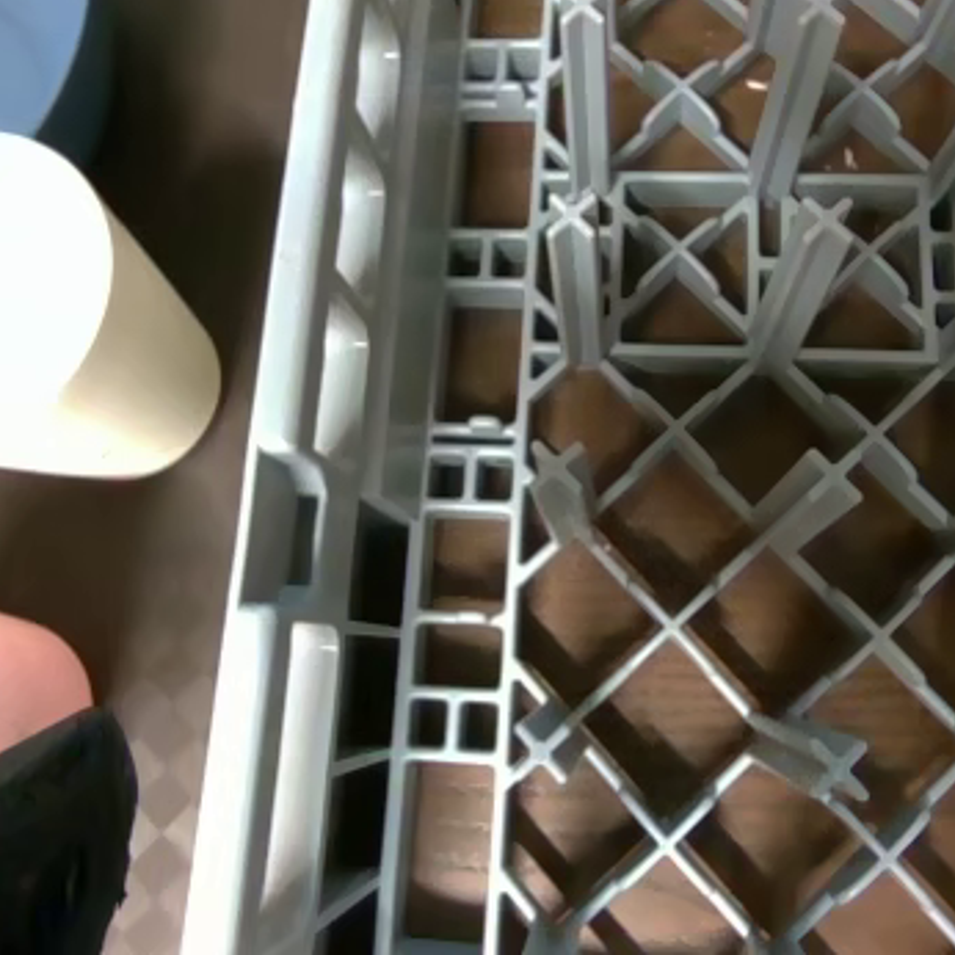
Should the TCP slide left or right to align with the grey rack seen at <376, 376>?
I'm going with left.

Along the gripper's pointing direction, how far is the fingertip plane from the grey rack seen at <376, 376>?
Around 131mm forward.

